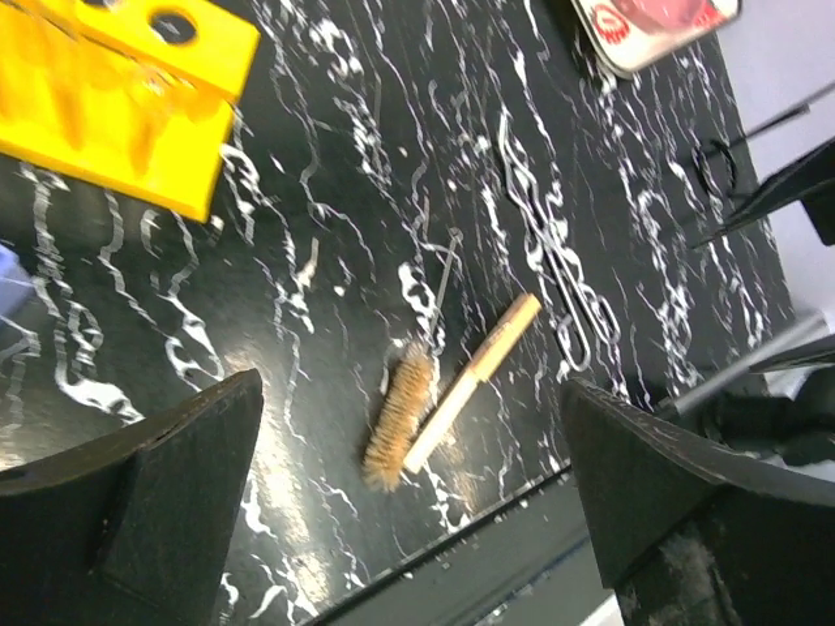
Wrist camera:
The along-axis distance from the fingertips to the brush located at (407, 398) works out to 106mm.
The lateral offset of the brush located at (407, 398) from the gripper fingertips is 7mm to the left.
